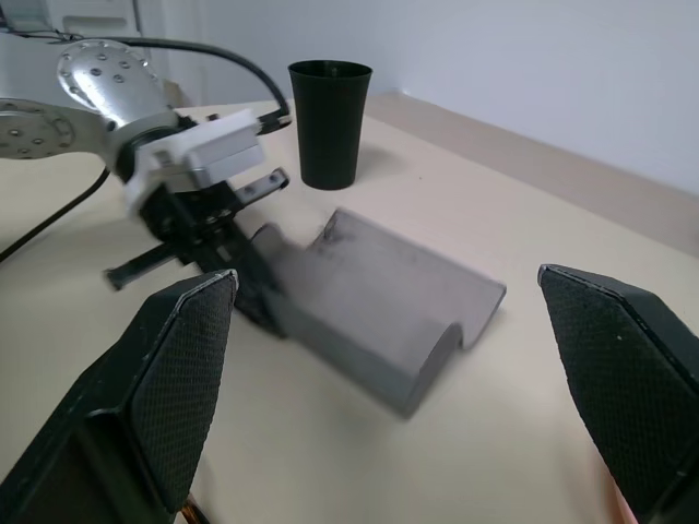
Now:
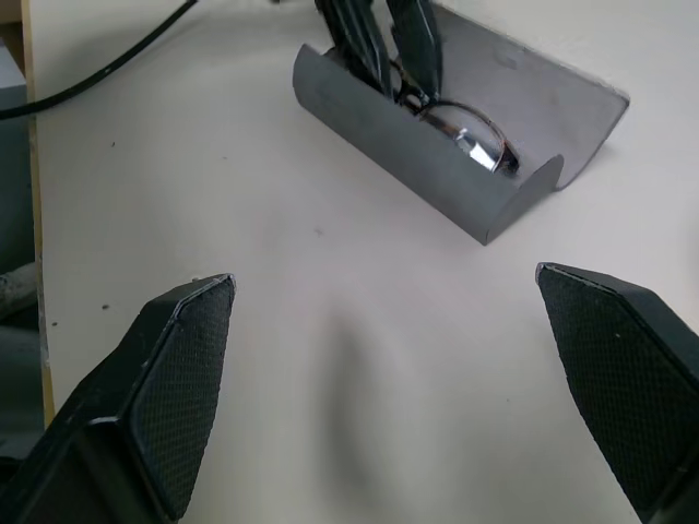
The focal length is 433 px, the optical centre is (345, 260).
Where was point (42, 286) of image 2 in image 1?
out of view
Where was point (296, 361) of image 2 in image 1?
out of view
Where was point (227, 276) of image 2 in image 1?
on the gripper
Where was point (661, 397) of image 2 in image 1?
on the gripper
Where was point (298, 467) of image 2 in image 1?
out of view
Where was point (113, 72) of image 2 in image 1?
out of view
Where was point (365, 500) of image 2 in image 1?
out of view
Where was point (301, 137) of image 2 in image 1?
hidden
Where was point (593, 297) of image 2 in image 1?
on the gripper
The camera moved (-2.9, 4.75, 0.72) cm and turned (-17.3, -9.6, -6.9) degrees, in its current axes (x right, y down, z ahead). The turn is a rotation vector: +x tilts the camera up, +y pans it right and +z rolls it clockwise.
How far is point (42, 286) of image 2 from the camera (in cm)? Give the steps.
Same point in image 1: out of view, so can't triangulate
Depth ≈ 18.4 cm
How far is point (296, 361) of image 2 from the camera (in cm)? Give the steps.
Same point in image 1: out of view, so can't triangulate
Depth ≈ 16.5 cm
